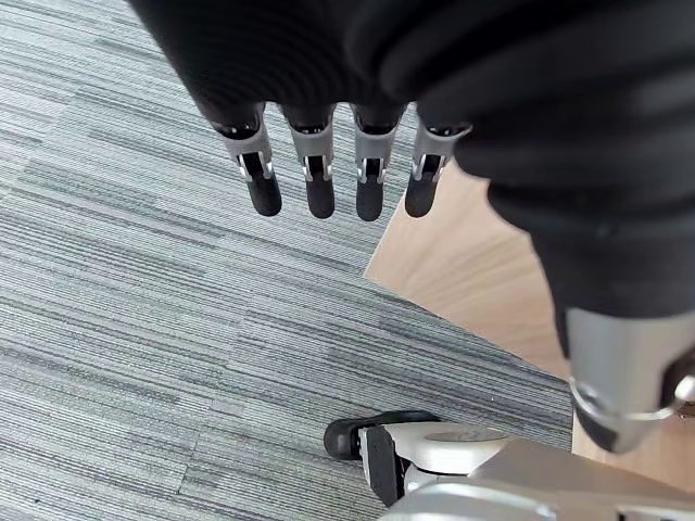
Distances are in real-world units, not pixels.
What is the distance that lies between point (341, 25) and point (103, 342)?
2.086 feet

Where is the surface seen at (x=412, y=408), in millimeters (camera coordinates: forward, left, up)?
(549, -87, -227)

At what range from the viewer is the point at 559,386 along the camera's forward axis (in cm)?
59.3

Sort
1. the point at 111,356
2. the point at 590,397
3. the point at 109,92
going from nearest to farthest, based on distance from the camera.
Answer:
the point at 590,397, the point at 111,356, the point at 109,92

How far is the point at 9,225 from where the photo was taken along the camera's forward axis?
553mm

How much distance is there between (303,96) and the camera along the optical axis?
62mm

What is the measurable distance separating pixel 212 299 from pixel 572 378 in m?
0.57

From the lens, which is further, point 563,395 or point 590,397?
point 563,395

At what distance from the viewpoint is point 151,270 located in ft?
1.84

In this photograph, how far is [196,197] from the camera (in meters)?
0.61

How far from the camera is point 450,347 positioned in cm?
58.9

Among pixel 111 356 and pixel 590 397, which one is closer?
pixel 590 397

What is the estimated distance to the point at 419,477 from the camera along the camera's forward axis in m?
0.14

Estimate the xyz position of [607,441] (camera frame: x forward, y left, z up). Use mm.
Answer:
(97, -72, -49)

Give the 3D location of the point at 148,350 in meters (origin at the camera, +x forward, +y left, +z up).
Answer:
(0.524, 0.333, -0.125)

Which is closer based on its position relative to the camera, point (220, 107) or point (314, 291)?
point (220, 107)

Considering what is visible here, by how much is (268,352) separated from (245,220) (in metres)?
0.24

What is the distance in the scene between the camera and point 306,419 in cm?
52.2

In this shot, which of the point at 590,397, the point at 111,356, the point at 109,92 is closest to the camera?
the point at 590,397

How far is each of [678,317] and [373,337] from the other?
544mm

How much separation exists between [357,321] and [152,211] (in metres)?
0.42

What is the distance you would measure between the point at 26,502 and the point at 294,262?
501 mm

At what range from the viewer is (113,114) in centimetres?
64.5
